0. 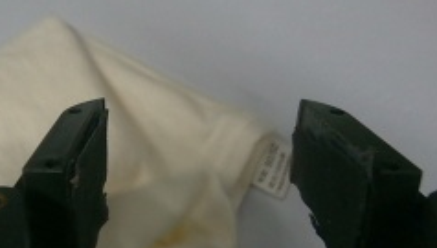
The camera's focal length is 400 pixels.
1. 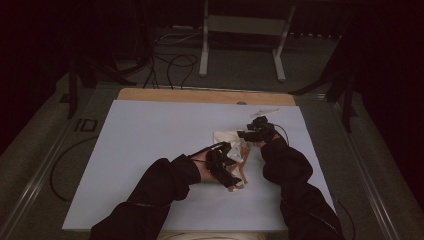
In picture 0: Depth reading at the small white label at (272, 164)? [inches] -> 5.9
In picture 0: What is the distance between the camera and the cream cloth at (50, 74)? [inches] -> 6.3
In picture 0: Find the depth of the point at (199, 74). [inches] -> 6.5
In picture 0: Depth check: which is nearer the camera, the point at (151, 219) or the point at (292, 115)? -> point at (151, 219)
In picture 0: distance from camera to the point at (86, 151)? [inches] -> 2.9
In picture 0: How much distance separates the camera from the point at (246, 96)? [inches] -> 6.4
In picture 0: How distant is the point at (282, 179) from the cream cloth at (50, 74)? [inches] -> 4.0
